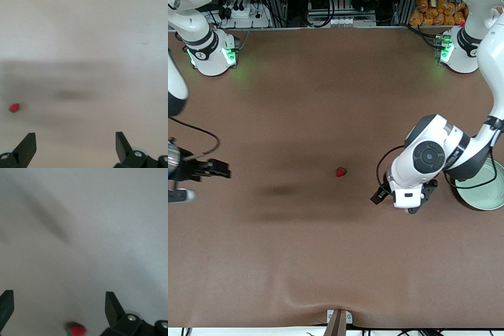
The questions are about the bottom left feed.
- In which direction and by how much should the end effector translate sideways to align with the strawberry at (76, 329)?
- Taken left-right from the claw, the strawberry at (76, 329) is located 23 mm right.
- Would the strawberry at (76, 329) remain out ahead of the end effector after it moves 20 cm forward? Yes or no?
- No
